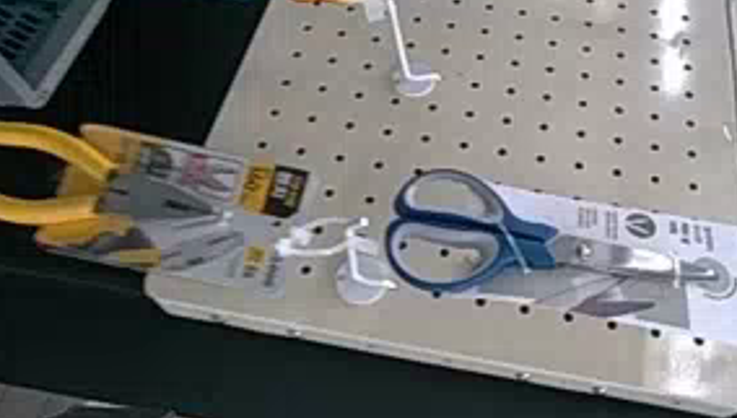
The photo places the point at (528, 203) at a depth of 30.5 centimeters.
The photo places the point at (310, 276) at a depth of 37.9 centimeters.
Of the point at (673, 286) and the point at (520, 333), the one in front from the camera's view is the point at (673, 286).
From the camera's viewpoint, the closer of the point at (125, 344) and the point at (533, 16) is the point at (125, 344).
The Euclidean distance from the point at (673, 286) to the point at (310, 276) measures 22.1 centimeters.
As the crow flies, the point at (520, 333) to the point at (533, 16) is 27.5 centimeters.
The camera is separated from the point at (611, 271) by 27.5 centimeters.
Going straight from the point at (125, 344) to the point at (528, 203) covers 28.0 centimeters.
